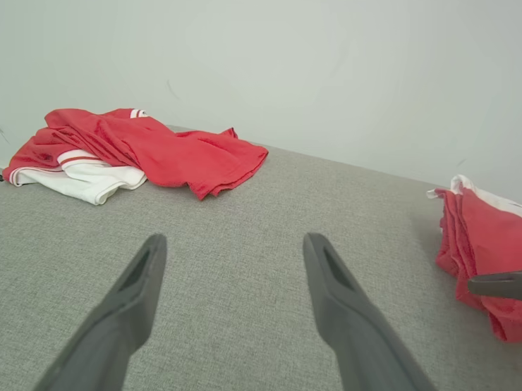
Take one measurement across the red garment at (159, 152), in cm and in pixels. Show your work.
Physical size ≈ 27.9 cm
Edges: (29, 140), (262, 163)
Size in pixels = √((262 − 29)² + (163 − 140)²) = 234 px
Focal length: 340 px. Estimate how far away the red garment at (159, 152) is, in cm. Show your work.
Depth = focal length × physical size ÷ size in pixels = 340 × 27.9 ÷ 234 = 40.5 cm
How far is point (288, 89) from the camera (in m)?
0.644
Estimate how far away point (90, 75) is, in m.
0.730
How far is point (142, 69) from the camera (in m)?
0.695
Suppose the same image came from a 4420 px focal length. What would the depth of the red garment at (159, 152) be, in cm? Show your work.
Depth = focal length × physical size ÷ size in pixels = 4420 × 27.9 ÷ 234 = 527.0 cm
